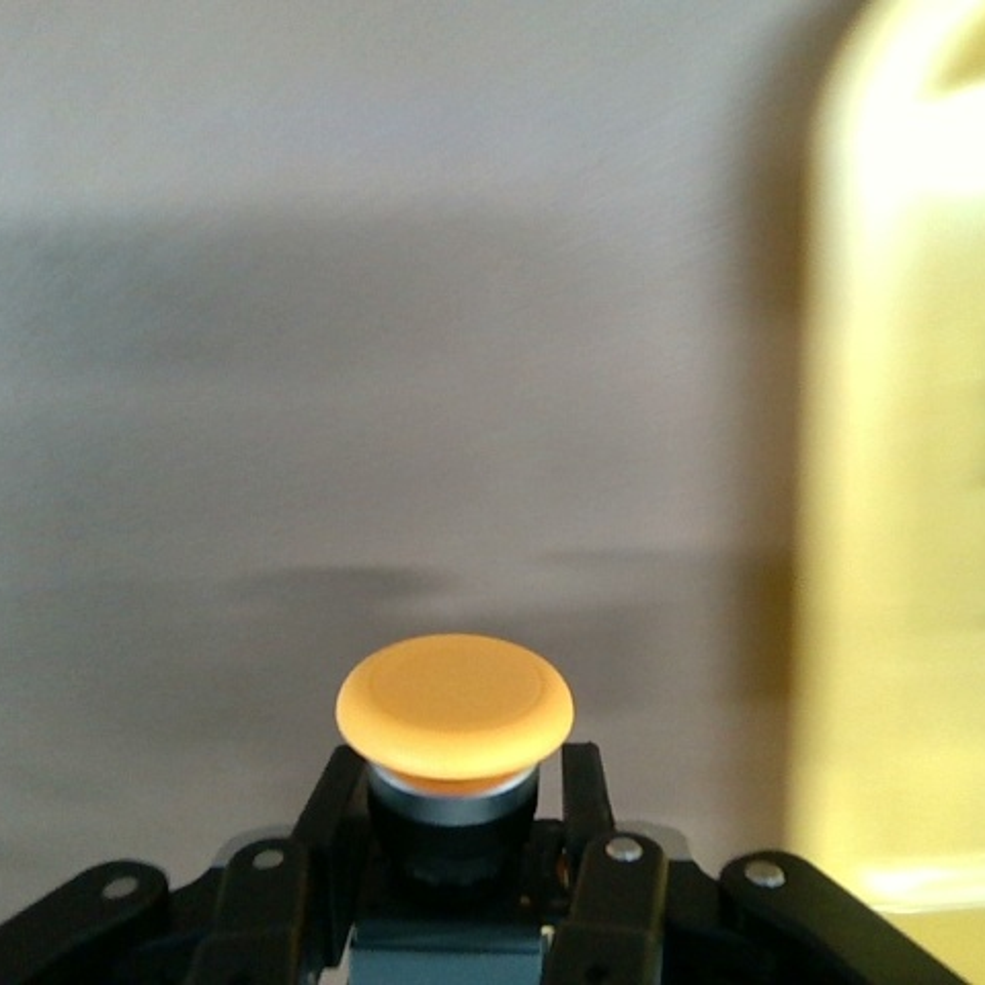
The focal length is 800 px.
depth from camera for the yellow button at (456,706)
Answer in mm. Just the number.
130
How much jaw opening does the yellow button at (456,706) require, in mm? Just the number.
38
Tell me how far into the scene the yellow tray at (979,758) sits, measured from the camera. Answer in mm. Just the number.
211
